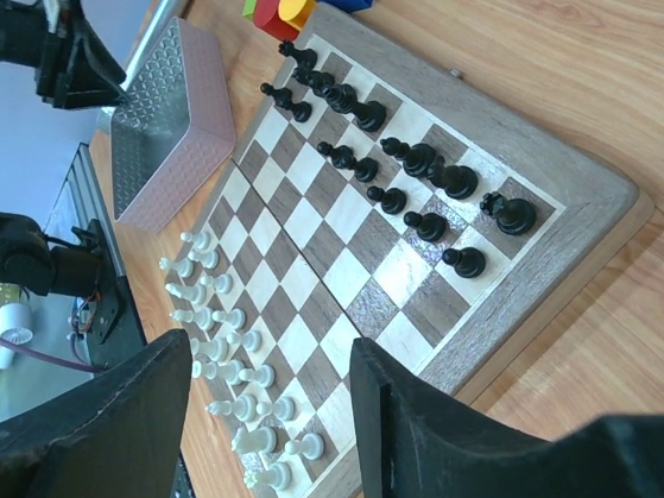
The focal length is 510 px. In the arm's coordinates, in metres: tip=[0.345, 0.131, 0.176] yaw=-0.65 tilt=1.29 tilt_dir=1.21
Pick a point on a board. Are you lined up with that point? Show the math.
Board: pixel (340, 278)
Where the gripper would land, going straight down: (509, 380)
Error right in the image ≈ -0.090 m
Error up in the image ≈ 0.070 m
Image right, in the arm's axes = (cos(yaw), sin(yaw)) = (cos(-0.65), sin(-0.65)) = (0.796, -0.605)
Image up, in the arm's axes = (-sin(yaw), cos(yaw)) = (0.605, 0.796)
Move = error right * image right + error up * image up = -0.090 * (0.796, -0.605) + 0.070 * (0.605, 0.796) = (-0.029, 0.110) m
New position = tip + move = (0.345, 0.131) + (-0.029, 0.110) = (0.316, 0.241) m
Length of the move = sqrt((-0.029)^2 + 0.110^2) = 0.114 m
Lined up (within 0.02 m)? 0.114 >= 0.02, so no
